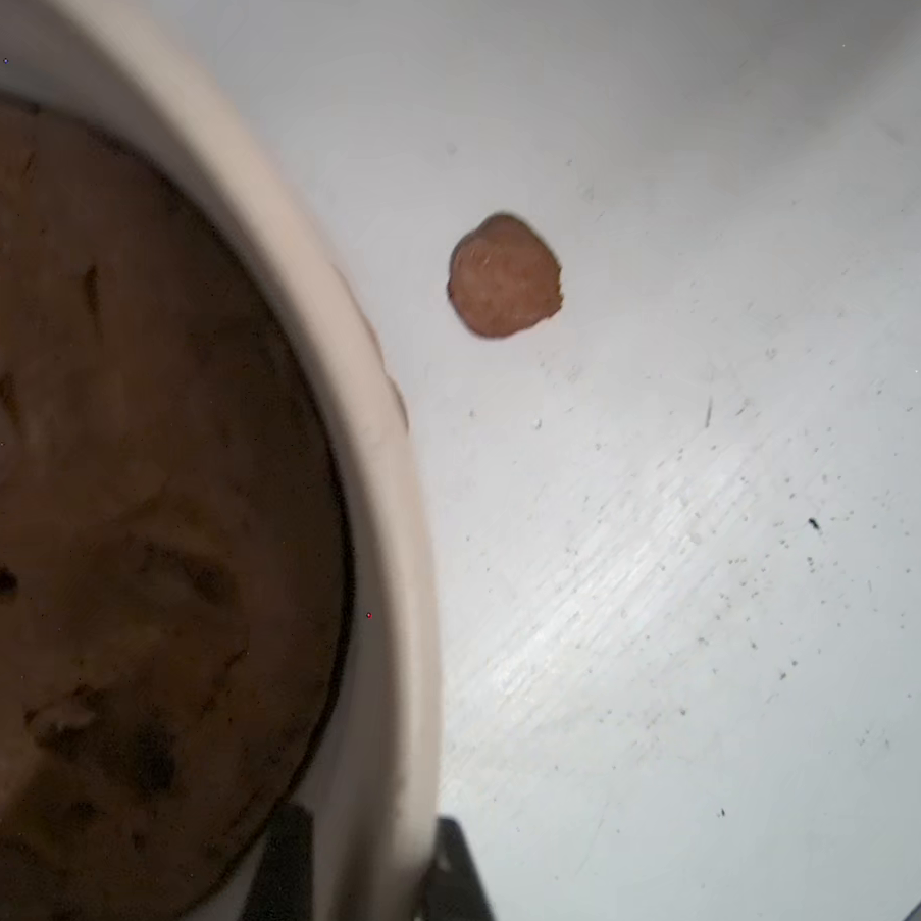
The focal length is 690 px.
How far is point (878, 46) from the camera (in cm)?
25.7
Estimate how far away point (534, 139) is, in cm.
24.9
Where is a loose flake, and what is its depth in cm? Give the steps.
Location: (506, 272)
Opposite edges: (449, 302), (552, 251)
Apparent size = √((552 - 449)² + (302 - 251)²) = 115 px
True size ≈ 4.2 cm
Depth = focal length × true size / apparent size = 690 × 4.2 / 115 = 25.2 cm
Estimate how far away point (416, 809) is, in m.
0.082
